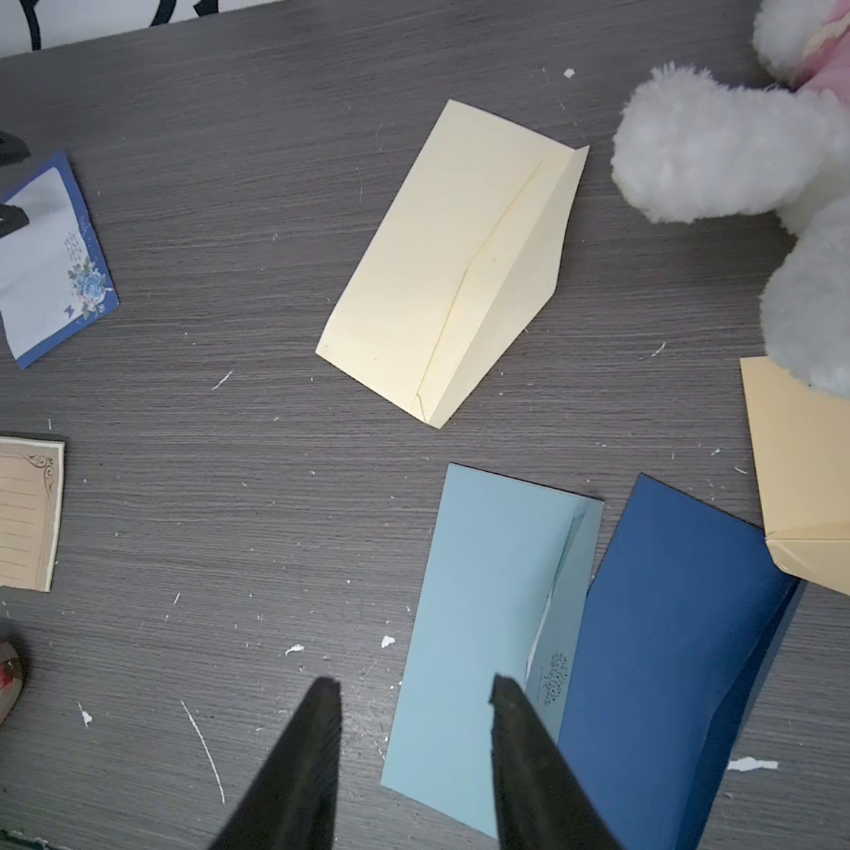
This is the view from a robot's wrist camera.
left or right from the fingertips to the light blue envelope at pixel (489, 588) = right
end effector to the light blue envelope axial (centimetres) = 18.8
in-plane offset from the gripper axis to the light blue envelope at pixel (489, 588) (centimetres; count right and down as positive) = 4.4, 15.3
